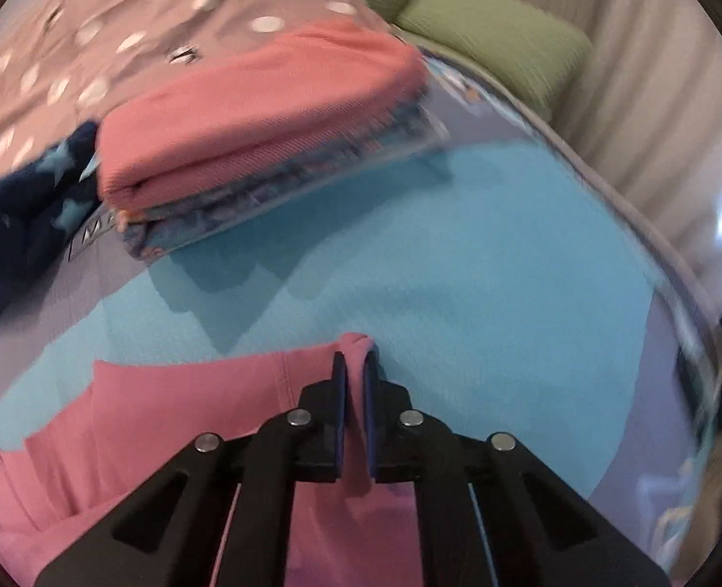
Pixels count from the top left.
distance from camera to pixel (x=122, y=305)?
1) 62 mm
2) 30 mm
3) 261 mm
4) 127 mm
4)
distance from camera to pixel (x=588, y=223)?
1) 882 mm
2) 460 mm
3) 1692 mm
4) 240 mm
4)
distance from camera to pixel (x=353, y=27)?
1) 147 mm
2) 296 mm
1)
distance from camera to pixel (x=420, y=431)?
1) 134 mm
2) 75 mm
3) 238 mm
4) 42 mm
2)
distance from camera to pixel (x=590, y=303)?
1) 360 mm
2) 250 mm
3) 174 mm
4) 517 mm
3)
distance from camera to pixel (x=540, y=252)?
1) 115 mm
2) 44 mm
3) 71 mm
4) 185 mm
4)
